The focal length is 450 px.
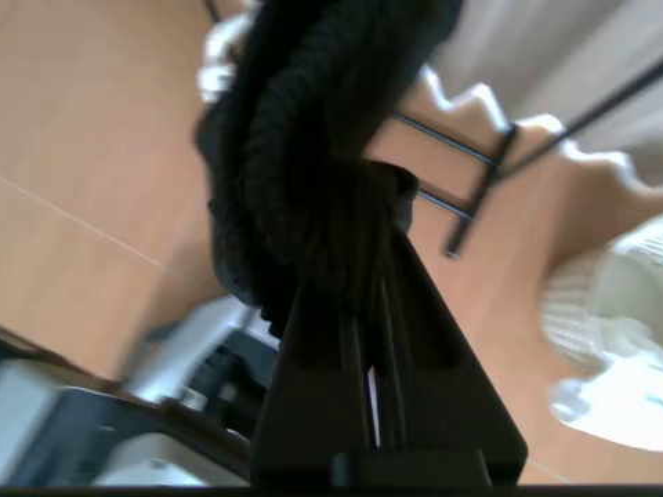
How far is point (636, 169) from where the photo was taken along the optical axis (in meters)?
1.169

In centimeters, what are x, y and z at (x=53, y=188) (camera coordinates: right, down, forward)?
(-79.8, -17.2, 126.8)

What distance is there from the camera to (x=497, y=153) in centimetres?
123.3

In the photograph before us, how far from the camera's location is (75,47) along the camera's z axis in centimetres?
131.6

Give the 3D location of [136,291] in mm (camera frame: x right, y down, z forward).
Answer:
(-542, 121, 1235)

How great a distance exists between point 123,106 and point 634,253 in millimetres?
1436

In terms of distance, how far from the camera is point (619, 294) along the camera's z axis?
1.191 m

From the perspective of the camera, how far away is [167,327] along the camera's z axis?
1217mm

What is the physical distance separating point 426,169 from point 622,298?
0.621 meters

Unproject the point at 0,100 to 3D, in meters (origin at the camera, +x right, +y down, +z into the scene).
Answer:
(-0.977, -0.439, 1.300)

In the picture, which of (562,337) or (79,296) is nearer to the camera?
(562,337)

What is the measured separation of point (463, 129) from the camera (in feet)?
4.169

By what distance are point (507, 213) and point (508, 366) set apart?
416 millimetres

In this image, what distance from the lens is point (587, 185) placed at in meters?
1.251

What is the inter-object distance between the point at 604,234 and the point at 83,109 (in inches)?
59.87

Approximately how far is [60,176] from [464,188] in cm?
115.1

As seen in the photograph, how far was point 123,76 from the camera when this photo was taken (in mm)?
1304

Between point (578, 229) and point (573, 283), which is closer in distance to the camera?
point (573, 283)

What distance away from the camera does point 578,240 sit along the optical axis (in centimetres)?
123.5

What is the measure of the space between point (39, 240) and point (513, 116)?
4.398ft

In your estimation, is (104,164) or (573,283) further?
(104,164)
